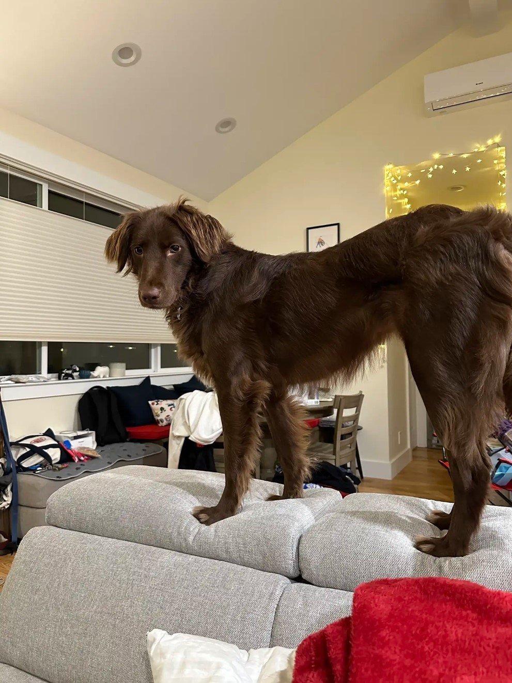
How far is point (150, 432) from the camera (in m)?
4.266
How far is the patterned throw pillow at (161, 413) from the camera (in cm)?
447.5
